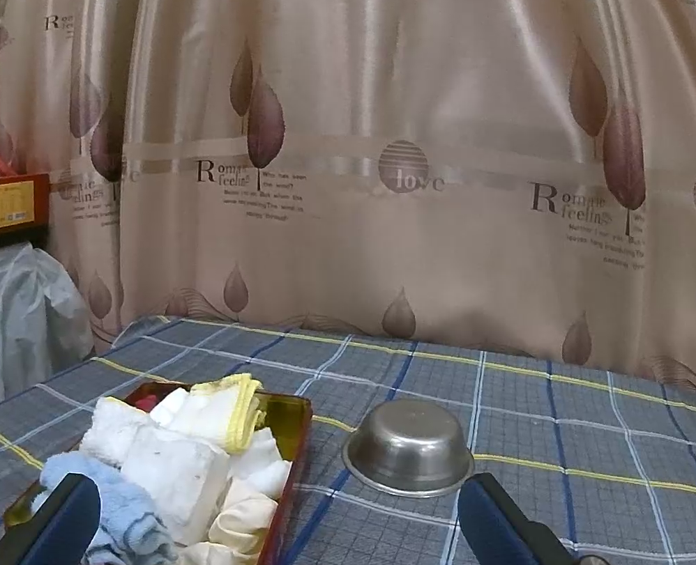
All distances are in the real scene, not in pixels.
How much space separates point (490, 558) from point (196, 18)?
840 mm

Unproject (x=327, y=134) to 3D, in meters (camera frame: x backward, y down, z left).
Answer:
(-0.606, -0.219, 0.024)

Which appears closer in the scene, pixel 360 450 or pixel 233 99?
pixel 360 450

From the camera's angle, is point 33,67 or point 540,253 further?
point 33,67

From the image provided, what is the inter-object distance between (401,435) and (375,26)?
1.845ft

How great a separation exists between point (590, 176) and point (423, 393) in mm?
382

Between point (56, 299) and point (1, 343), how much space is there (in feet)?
0.586

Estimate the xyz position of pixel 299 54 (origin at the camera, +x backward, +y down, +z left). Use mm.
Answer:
(-597, -356, 60)

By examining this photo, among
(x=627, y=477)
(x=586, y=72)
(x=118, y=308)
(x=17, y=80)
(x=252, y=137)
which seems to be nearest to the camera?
(x=627, y=477)

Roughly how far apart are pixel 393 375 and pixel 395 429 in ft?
0.685

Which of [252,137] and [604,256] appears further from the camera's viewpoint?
[252,137]

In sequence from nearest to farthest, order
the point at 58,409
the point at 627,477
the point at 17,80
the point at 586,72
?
the point at 627,477 < the point at 58,409 < the point at 586,72 < the point at 17,80

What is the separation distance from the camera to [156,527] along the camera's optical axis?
18.9 cm

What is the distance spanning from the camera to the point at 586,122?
0.508 m

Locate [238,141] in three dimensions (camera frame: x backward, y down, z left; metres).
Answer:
(-0.677, -0.241, 0.174)

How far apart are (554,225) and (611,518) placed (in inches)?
16.01

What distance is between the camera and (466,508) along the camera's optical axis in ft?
0.320

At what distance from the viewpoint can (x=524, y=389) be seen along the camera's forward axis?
1.762 ft

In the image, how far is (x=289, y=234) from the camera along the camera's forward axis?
665mm

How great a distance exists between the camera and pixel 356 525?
11.17 inches

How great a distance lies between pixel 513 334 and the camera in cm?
61.3

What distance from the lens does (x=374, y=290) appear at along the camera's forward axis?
25.51 inches

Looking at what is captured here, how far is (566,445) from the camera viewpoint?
40.6 cm
